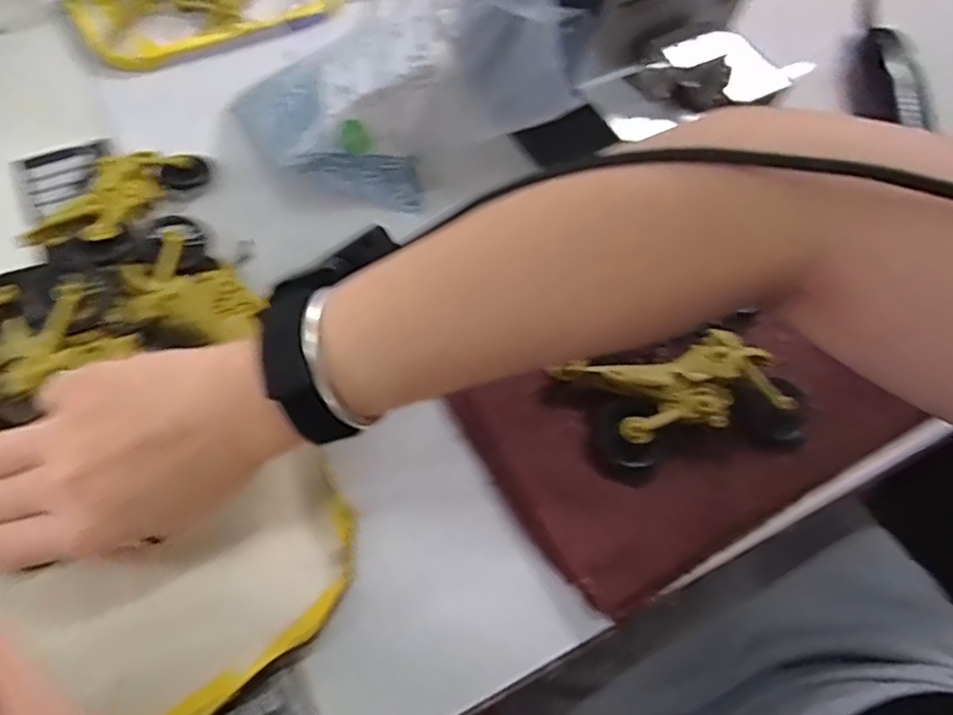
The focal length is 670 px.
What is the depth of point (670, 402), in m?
0.351
